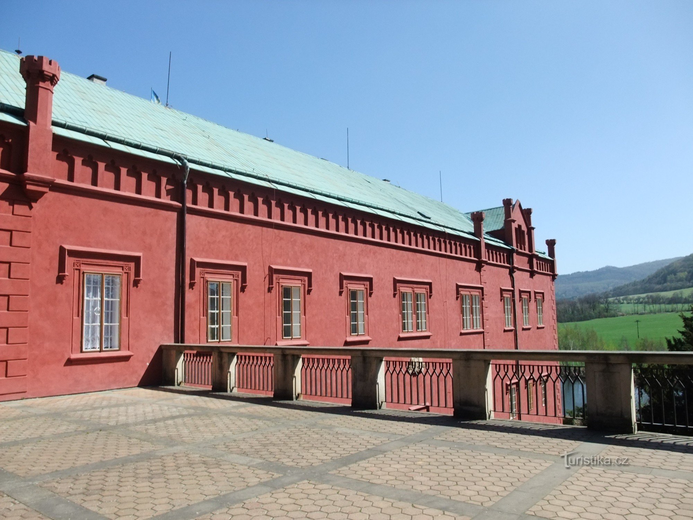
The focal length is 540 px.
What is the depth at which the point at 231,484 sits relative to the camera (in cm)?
531

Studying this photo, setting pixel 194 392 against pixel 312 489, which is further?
pixel 194 392

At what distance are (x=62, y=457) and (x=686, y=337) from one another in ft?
132

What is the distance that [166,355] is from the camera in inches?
539

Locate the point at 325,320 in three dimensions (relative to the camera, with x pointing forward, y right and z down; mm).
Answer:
(18547, -710, 2094)

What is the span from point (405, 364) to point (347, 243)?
489cm

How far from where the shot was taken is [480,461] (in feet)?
19.9

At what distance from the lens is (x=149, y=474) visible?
227 inches

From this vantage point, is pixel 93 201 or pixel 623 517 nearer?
pixel 623 517

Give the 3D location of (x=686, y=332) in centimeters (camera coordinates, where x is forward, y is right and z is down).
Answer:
(3803, 2398, 510)

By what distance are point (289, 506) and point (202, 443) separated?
289cm

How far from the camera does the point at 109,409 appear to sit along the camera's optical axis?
10.1m

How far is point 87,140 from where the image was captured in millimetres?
12531

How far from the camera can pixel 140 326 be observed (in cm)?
1338

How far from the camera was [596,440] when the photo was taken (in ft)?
23.1

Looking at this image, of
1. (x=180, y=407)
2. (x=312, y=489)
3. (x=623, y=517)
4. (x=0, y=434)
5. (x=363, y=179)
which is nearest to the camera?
(x=623, y=517)

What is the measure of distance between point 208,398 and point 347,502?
24.1 ft

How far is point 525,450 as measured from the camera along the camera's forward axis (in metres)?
6.57

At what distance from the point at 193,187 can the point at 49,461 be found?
9735mm

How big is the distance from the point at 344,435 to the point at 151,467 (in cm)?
268

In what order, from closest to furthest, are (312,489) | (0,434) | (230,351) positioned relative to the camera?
(312,489) < (0,434) < (230,351)

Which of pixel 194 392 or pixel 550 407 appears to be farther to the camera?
pixel 550 407

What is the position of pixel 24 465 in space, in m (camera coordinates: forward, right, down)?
(6.15, -3.68, 2.34)
